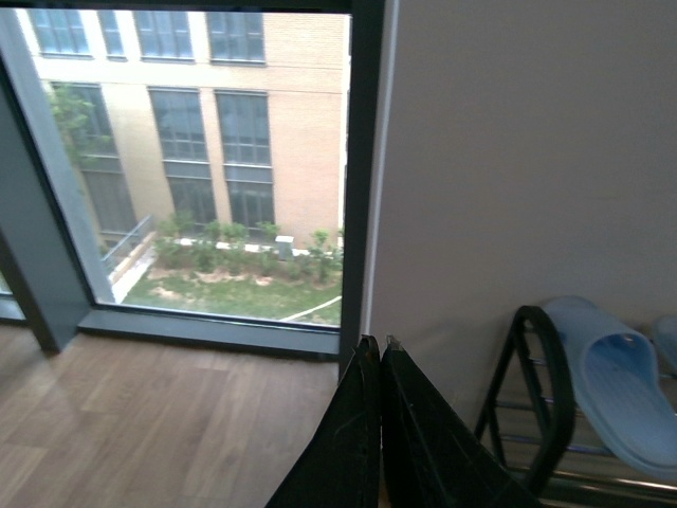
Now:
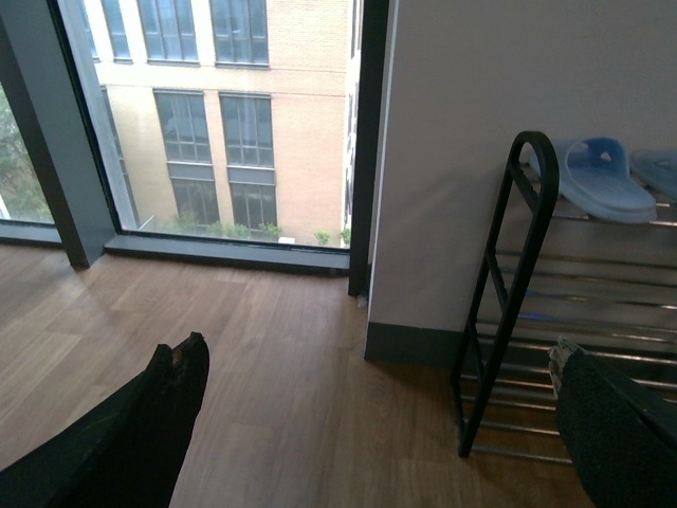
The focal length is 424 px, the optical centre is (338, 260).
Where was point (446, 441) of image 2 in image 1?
hidden
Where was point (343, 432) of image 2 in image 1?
hidden
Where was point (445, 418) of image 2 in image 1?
hidden
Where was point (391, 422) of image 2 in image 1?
hidden
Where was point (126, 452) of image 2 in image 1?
on the gripper
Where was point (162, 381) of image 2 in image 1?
on the gripper
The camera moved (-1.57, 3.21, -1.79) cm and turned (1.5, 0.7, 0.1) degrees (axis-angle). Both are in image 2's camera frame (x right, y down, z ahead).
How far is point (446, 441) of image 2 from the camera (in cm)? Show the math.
In image 1: hidden, so can't triangulate
Depth by eye ~ 71.0 cm
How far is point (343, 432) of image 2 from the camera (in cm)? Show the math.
In image 1: hidden, so can't triangulate
Depth by eye ~ 72.3 cm
